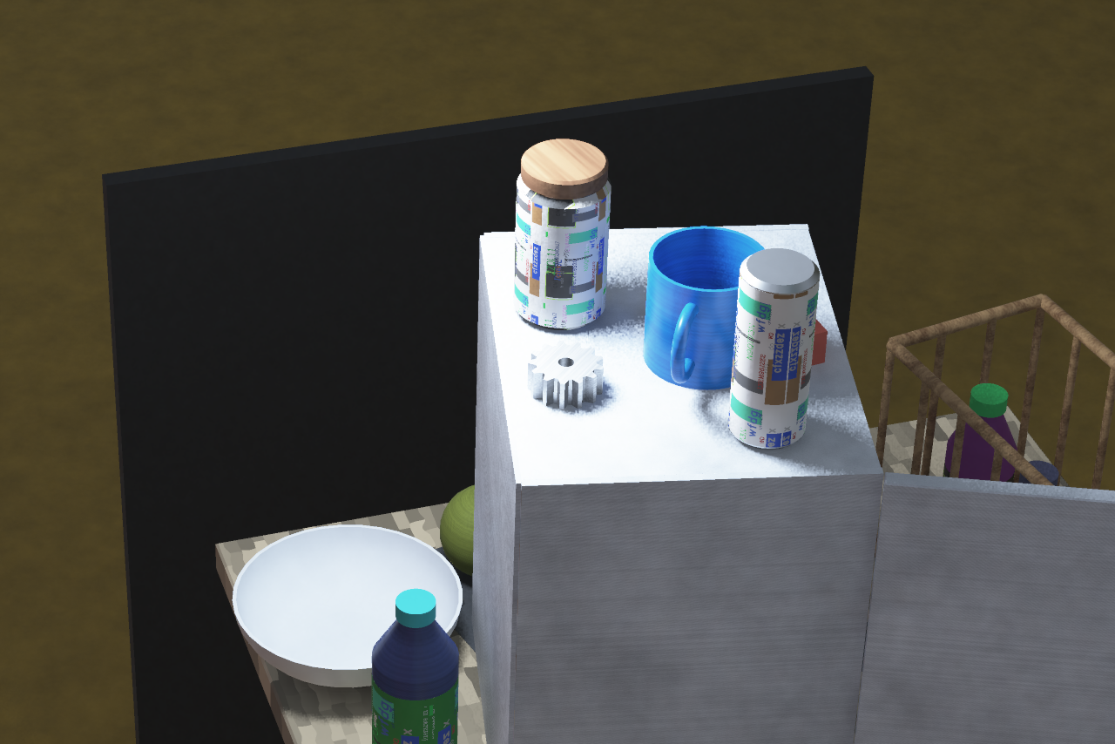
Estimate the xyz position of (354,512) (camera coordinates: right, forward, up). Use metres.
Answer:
(-0.202, 3.127, -0.140)

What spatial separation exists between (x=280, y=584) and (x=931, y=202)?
243.7 centimetres

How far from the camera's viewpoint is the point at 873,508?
213.1cm

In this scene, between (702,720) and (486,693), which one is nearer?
(702,720)

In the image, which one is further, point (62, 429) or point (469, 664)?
point (62, 429)

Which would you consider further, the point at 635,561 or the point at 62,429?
the point at 62,429

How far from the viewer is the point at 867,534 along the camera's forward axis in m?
2.14

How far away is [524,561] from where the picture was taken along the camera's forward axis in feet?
6.98

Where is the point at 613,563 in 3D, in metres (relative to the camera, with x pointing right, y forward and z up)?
(0.038, 2.136, -0.130)

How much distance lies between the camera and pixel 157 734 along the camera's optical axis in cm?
320.6

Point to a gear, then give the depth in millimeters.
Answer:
(565, 375), 2161 millimeters

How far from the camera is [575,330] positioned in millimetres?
2244

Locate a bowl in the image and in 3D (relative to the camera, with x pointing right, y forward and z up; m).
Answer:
(336, 598), at (-0.180, 2.564, -0.185)

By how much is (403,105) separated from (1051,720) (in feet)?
9.62

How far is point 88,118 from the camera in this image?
4939 millimetres

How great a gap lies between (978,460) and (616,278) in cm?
40.7

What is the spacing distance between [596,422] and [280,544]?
482 mm

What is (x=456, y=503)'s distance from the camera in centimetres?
257.5

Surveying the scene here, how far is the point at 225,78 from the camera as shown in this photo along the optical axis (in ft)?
16.59
